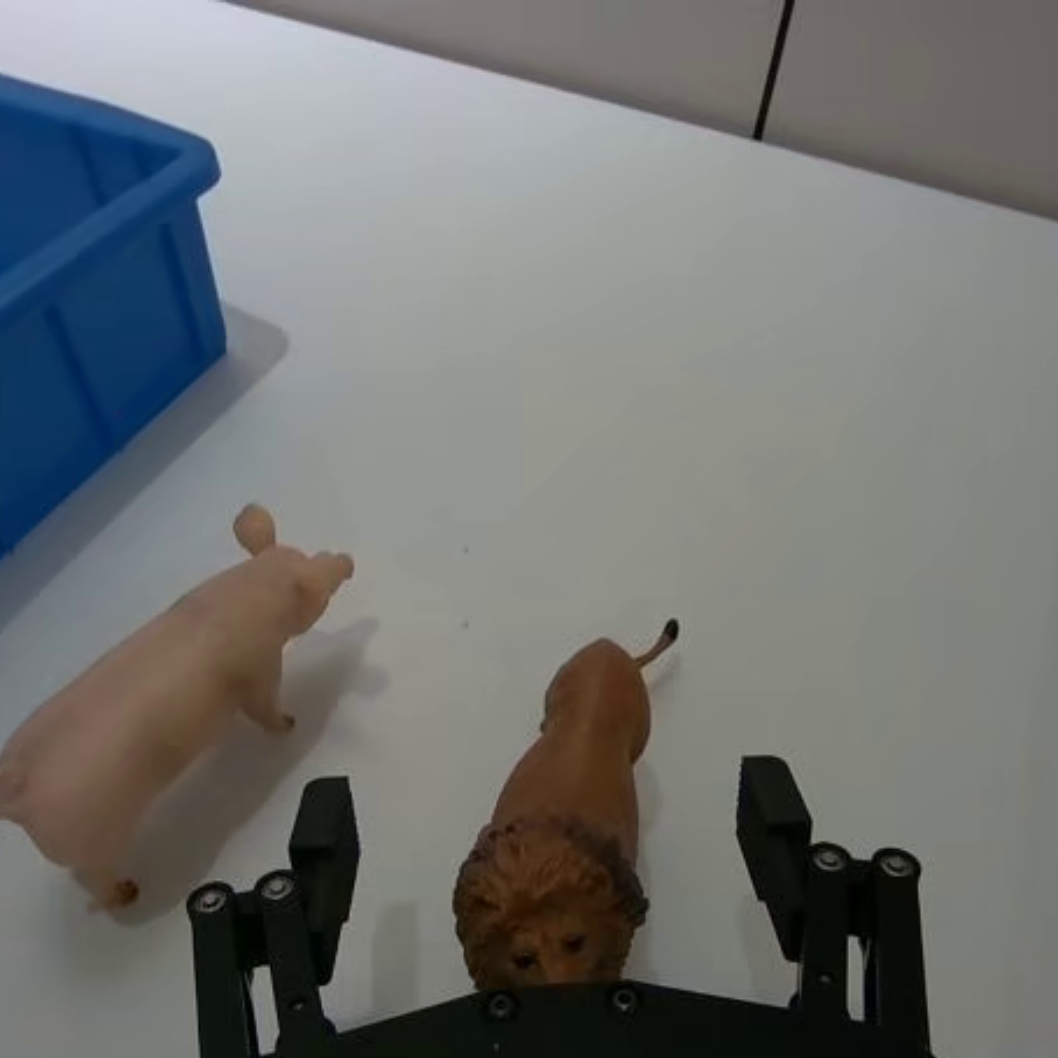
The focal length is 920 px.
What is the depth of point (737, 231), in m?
0.39
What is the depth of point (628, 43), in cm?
45.1
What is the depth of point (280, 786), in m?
0.22
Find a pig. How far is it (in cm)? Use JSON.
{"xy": [113, 739], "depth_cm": 17.9}
